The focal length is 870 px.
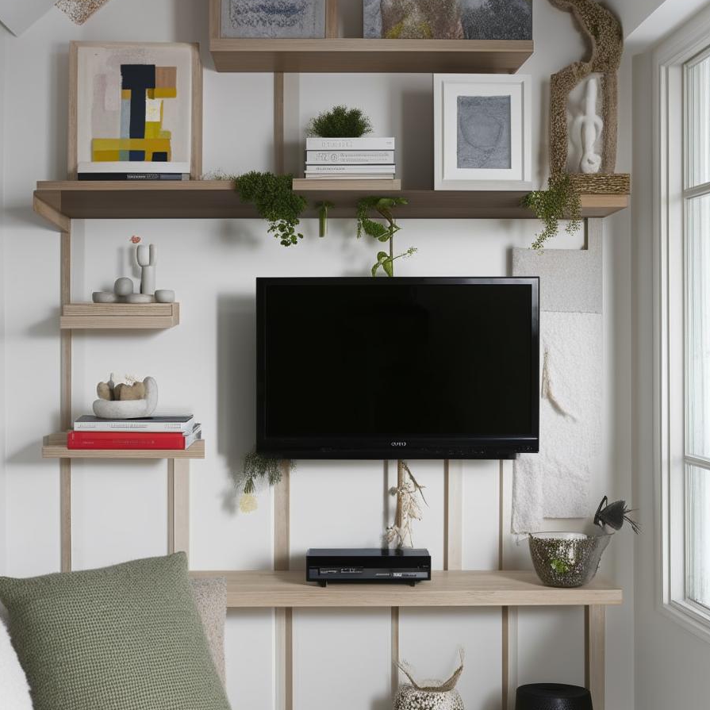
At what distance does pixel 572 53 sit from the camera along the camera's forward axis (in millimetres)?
3021

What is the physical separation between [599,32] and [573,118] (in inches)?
11.7

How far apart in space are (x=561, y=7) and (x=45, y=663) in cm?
260

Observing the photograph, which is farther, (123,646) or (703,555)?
(703,555)

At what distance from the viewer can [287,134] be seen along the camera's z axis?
9.87 feet

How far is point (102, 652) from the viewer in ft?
5.35

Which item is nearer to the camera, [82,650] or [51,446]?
[82,650]

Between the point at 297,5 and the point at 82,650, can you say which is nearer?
the point at 82,650

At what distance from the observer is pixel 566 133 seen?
2970mm

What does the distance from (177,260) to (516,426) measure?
129 cm

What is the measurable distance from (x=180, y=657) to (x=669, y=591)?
1.75 meters

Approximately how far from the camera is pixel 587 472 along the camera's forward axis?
3044 millimetres

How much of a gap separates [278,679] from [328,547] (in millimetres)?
475

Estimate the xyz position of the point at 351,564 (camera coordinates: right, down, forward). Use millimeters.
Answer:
(-10, 677, 2807)

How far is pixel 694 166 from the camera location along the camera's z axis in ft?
8.88

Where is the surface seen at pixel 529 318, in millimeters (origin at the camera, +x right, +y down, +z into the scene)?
(581, -122, 2882)

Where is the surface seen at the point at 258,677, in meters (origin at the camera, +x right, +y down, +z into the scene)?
(-0.33, 1.11, 2.98)

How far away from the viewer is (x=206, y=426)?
9.91 feet

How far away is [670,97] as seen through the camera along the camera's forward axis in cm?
281

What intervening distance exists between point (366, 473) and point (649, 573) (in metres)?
1.00

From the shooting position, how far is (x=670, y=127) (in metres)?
2.81
